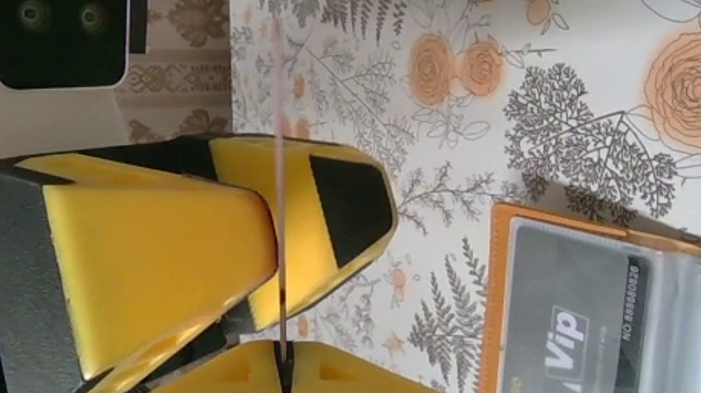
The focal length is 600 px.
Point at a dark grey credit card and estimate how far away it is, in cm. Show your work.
Position in the image: (577, 291)
Opposite edges: (505, 347), (640, 359)
Size in pixels = sqrt((640 - 505)**2 + (359 - 347)**2) = 136 px
Real size ~ 5.5 cm
Distance from the camera = focal length * real size / size in pixels = 600 * 5.5 / 136 = 24.3 cm
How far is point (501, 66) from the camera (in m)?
0.278
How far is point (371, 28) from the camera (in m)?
0.383
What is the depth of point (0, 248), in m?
0.121
